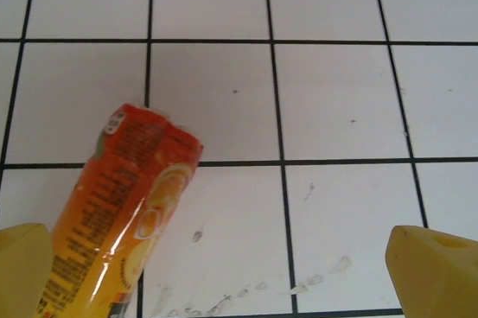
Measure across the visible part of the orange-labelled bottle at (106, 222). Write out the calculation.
True size ≈ 5.3 cm
Edges: (66, 202), (153, 245)
Size in pixels = √((153 − 66)² + (245 − 202)²) = 97 px
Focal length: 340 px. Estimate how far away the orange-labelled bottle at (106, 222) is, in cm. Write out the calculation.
Depth = focal length × true size / size in pixels = 340 × 5.3 / 97 = 18.6 cm
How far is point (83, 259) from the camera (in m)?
0.169
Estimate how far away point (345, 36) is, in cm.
28.6
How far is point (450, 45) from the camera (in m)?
0.289
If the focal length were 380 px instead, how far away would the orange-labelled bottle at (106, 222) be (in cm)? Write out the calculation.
Depth = focal length × true size / size in pixels = 380 × 5.3 / 97 = 20.8 cm
